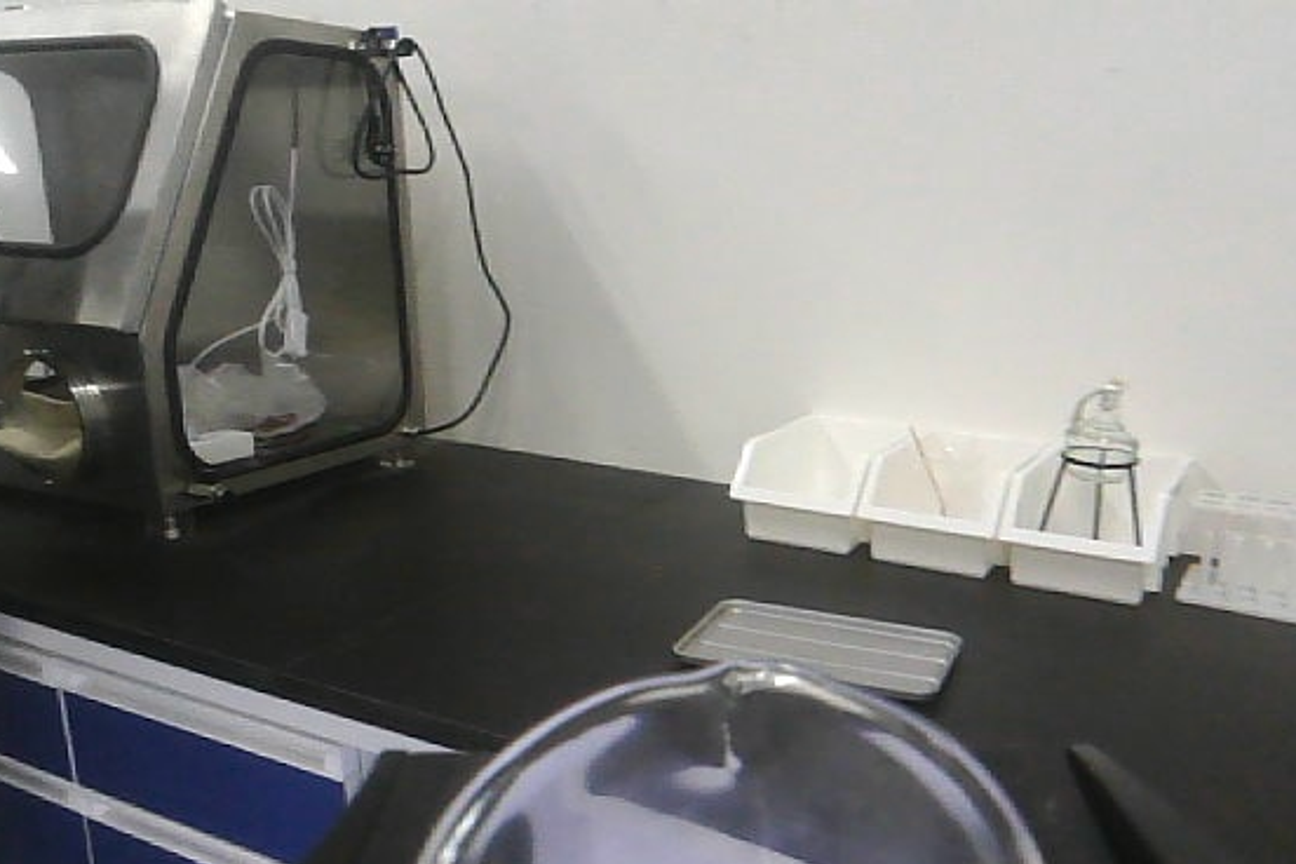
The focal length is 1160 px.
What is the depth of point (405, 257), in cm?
155.1
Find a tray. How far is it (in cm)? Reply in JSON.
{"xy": [895, 658], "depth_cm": 101.6}
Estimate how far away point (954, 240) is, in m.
1.380
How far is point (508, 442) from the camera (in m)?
1.763
